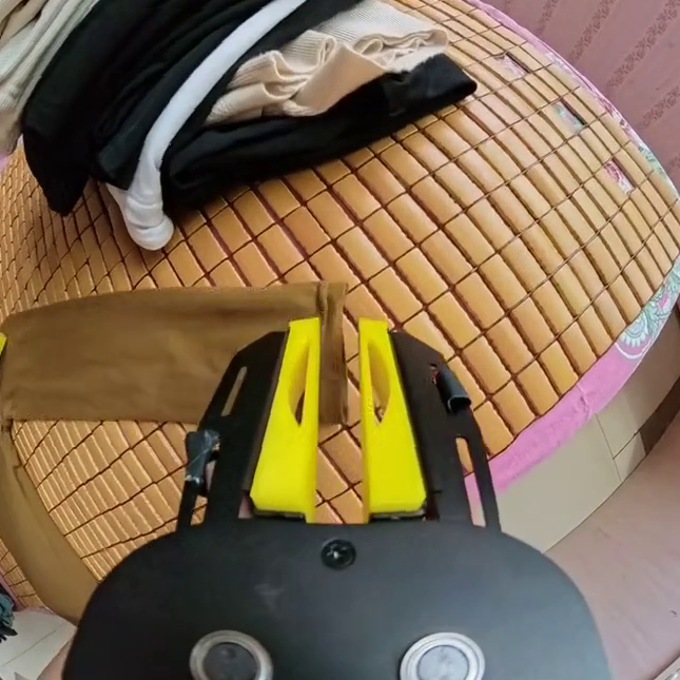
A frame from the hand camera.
<question>depth from camera for pixel (94,187)</question>
<answer>Approximately 9.6 in.</answer>
<question>depth from camera for pixel (441,138)</question>
<answer>Approximately 8.0 in.</answer>
<question>depth from camera for pixel (557,194)</question>
<answer>Approximately 7.6 in.</answer>
<question>depth from camera for pixel (287,190)</question>
<answer>Approximately 8.4 in.</answer>
<question>depth from camera for pixel (146,366)</question>
<answer>Approximately 8.9 in.</answer>
